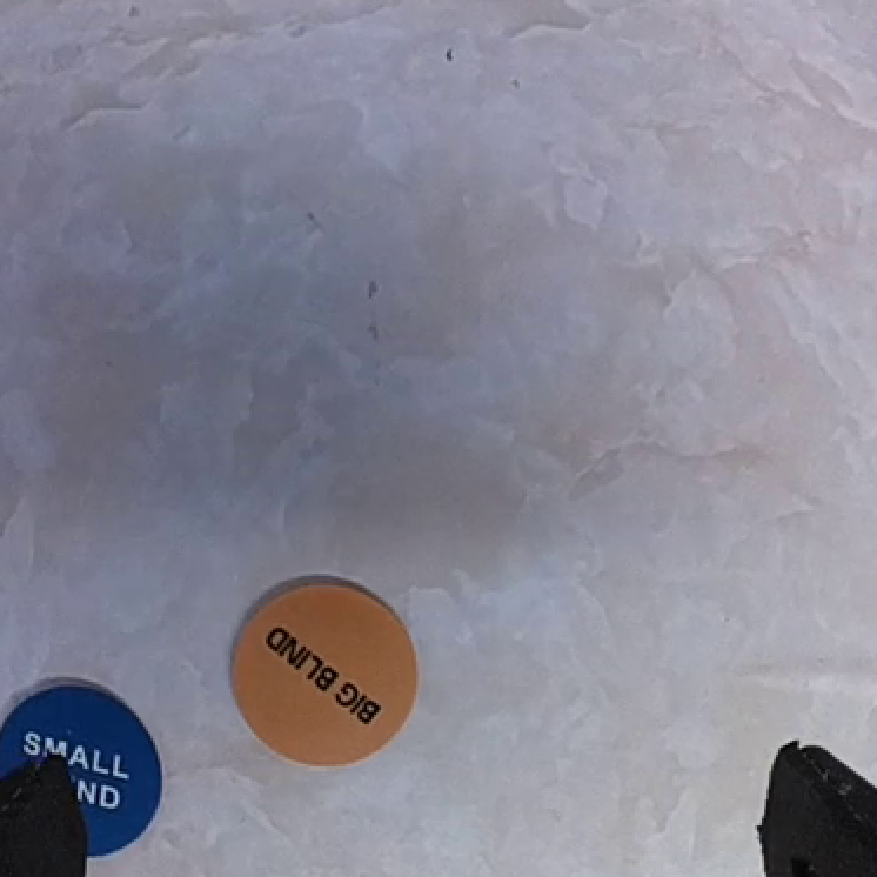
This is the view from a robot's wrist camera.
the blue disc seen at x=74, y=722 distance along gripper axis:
8.0 centimetres.
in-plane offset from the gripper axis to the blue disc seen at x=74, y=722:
9.1 centimetres to the left / 7.9 centimetres down.
